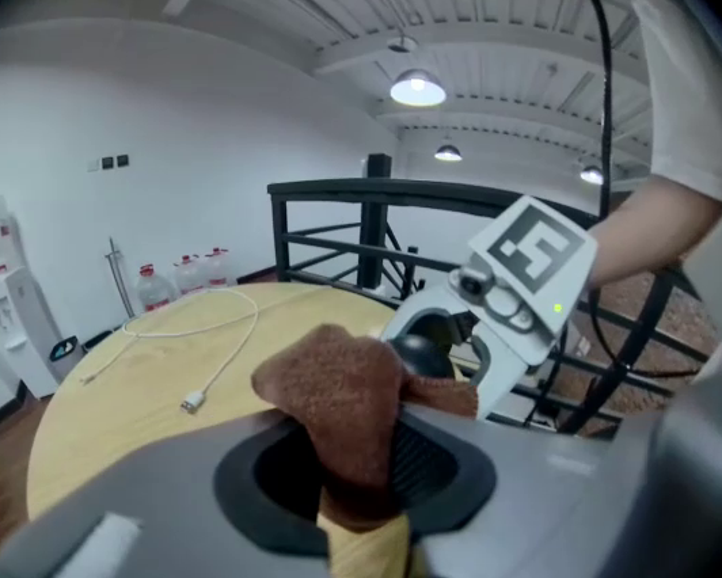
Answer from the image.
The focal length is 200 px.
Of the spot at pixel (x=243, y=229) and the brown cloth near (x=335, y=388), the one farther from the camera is the spot at pixel (x=243, y=229).
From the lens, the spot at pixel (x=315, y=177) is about 2.54 m away.
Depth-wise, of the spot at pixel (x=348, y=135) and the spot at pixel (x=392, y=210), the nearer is the spot at pixel (x=348, y=135).
